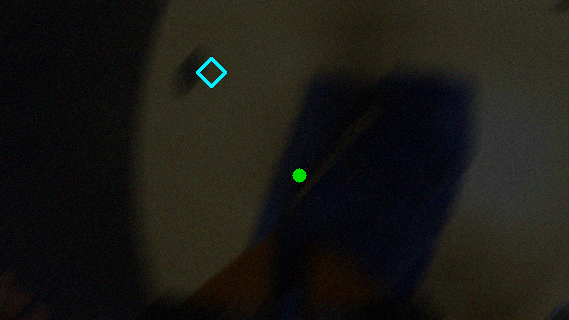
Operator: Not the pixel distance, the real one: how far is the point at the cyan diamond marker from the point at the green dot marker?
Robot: about 17.8 cm
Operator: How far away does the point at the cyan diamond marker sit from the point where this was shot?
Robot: about 27.5 cm
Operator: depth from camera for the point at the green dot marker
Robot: about 22.2 cm
